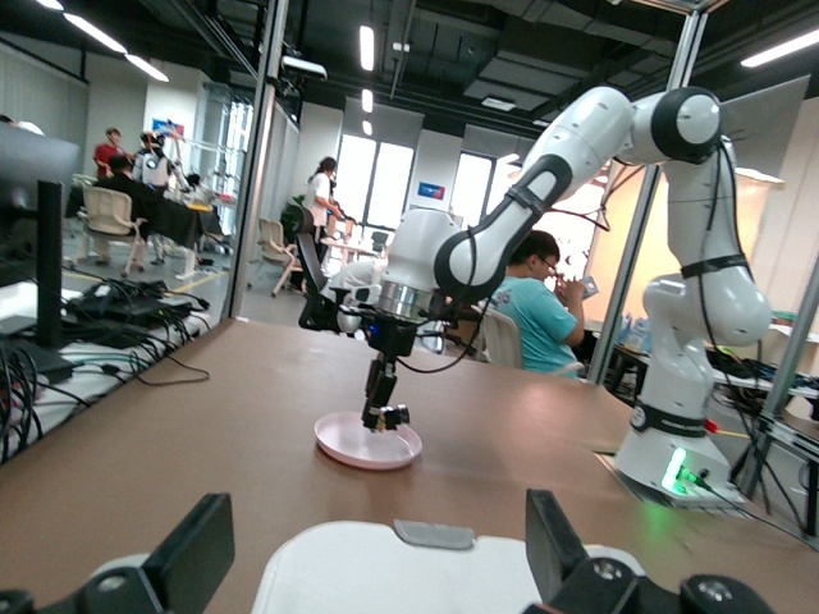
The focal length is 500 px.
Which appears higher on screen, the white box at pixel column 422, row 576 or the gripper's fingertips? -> The gripper's fingertips
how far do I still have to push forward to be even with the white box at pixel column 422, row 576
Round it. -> Around 6in
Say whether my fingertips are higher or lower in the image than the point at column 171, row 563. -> Higher
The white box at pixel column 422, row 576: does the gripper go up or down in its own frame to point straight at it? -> Down
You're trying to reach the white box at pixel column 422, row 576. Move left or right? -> Right
